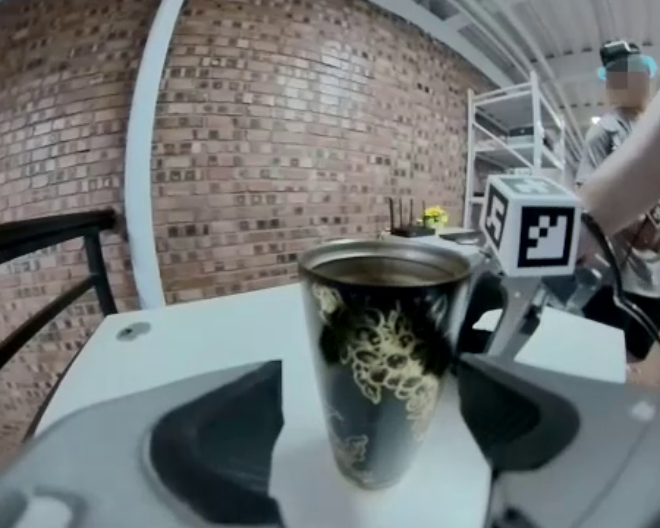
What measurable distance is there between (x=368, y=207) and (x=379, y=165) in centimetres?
25.9

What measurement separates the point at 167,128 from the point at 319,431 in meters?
1.127

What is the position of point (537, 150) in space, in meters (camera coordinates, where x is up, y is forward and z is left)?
(0.746, 0.963, -1.343)

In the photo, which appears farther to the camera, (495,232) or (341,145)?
(341,145)

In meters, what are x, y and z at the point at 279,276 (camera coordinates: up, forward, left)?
(-0.063, 1.106, 0.254)

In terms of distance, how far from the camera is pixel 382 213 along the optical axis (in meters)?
1.267

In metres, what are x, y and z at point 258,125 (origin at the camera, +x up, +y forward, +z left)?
(0.618, 0.884, 0.336)

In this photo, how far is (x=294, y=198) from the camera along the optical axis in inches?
40.92

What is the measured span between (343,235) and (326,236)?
0.343 ft

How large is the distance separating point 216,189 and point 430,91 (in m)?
1.500

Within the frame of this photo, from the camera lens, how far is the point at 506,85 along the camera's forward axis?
1.522m

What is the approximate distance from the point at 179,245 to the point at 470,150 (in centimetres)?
201.5

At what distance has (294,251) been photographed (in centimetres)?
110.6

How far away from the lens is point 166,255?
2.849 ft

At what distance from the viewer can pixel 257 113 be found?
865mm

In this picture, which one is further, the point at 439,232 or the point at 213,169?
the point at 439,232

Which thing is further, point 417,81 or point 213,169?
point 417,81

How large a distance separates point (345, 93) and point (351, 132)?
8.77 inches

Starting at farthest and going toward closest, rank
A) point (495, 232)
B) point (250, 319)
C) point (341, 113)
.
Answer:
point (341, 113), point (250, 319), point (495, 232)

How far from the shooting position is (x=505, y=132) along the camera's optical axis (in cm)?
159.9

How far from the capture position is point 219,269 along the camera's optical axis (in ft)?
3.212

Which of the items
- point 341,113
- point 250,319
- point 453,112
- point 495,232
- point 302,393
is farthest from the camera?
point 453,112

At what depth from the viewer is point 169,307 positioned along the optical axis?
1.311 ft
